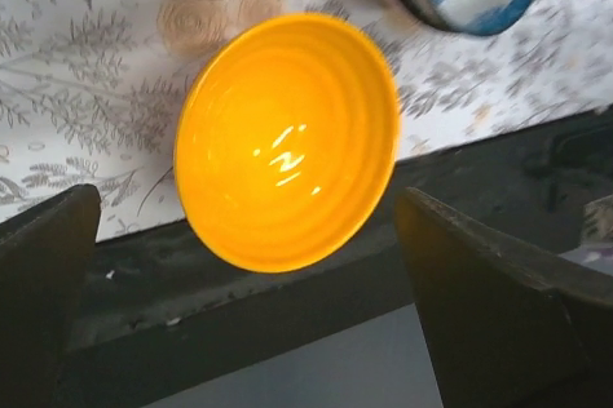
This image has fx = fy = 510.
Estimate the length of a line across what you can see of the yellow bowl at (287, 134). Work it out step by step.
Actual size ~ 12.4 cm
Edges: (254, 270), (318, 15)
Size in pixels = sqrt((318 - 254)**2 + (270 - 15)**2) = 263 px
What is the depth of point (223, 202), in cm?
25.8
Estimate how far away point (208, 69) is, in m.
0.210
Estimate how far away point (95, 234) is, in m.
0.148
